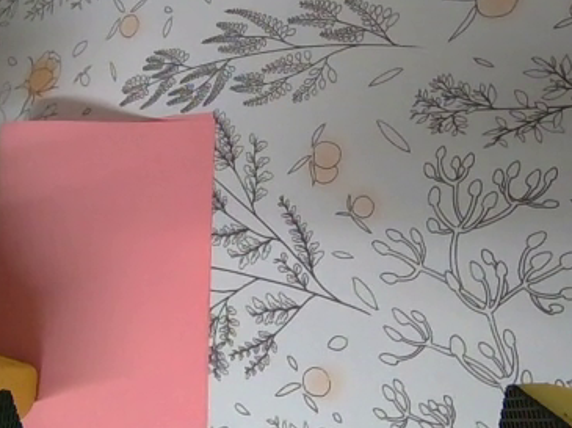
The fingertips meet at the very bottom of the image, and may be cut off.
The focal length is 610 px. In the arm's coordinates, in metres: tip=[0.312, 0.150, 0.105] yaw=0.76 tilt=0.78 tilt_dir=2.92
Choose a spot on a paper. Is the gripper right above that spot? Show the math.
Paper: at (101, 326)
Spot straight below the gripper: (415, 358)
Offset right in the picture ~ -0.111 m
Offset up in the picture ~ 0.008 m
Picture right, in the arm's axes = (cos(yaw), sin(yaw)) = (cos(0.76), sin(0.76)) = (0.725, 0.689)
Picture up, in the arm's axes = (-sin(yaw), cos(yaw)) = (-0.689, 0.725)
Move = offset right * picture right + offset up * picture up = -0.111 * (0.725, 0.689) + 0.008 * (-0.689, 0.725) = (-0.086, -0.071) m
Goal = tip + move = (0.312, 0.150) + (-0.086, -0.071) = (0.226, 0.079) m
Length of the move = sqrt((-0.086)**2 + (-0.071)**2) = 0.112 m
Lined up (within 0.02 m)? 0.112 >= 0.02, so no
